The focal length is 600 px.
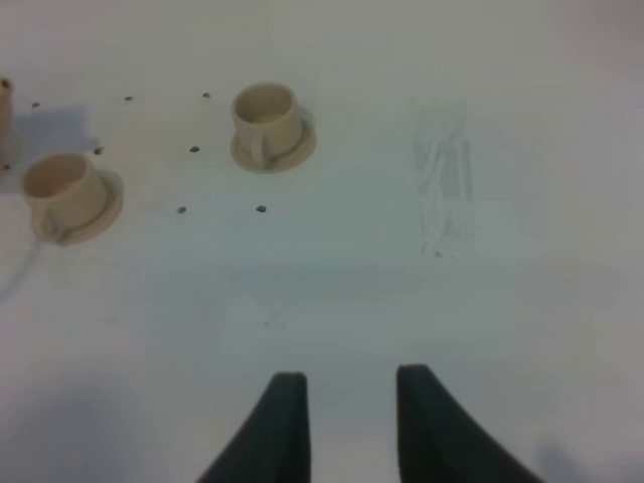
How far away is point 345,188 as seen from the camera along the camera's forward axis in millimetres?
465

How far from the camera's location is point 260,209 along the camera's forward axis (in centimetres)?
46.5

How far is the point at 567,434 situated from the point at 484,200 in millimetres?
174

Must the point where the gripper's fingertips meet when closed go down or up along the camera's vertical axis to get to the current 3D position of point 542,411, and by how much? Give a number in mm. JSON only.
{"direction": "down", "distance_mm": 61}

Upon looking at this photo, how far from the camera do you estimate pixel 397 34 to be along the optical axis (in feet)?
1.890

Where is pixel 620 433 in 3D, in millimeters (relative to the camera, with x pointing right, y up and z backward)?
(48, -30, -99)

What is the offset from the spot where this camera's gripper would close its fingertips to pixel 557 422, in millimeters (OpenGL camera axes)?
(126, -66, -216)

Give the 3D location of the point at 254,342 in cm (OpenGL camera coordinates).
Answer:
(-4.3, -6.3, -39.3)

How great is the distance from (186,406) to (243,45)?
1.227 ft

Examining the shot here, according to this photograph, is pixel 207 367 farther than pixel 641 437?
Yes

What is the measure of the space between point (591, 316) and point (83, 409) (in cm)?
33.8

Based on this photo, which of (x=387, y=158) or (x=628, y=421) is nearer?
(x=628, y=421)

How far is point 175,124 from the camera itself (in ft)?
1.777

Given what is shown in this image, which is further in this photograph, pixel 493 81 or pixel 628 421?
pixel 493 81

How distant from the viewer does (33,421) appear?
38.0 cm

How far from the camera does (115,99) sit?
0.576 meters

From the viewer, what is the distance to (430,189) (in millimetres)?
452

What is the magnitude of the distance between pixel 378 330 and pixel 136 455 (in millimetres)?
279

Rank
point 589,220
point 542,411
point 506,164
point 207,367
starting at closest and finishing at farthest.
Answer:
point 542,411 < point 207,367 < point 589,220 < point 506,164

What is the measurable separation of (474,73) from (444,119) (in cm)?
6.2

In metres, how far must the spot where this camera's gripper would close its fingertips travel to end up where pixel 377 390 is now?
0.249

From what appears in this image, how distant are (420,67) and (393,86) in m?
0.032

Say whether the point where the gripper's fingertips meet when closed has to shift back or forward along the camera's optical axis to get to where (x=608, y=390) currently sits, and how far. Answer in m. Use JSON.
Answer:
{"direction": "back", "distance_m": 0.018}

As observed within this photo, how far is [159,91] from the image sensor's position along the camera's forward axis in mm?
576

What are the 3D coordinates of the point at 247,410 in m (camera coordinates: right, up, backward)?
(-0.044, -0.099, -0.364)

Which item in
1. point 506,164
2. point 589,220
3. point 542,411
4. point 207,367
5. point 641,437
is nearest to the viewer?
point 641,437

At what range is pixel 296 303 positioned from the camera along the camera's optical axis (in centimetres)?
40.7
